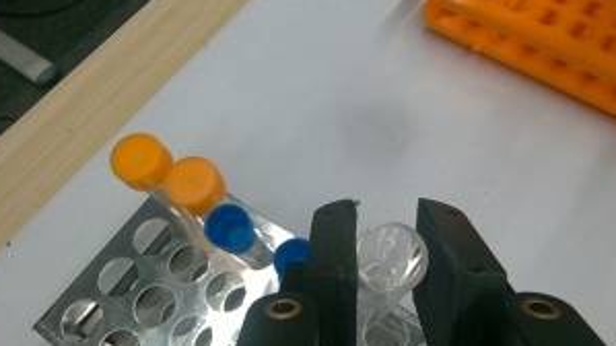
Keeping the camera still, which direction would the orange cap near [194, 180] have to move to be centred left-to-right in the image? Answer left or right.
right
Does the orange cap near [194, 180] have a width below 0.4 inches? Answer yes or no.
No.
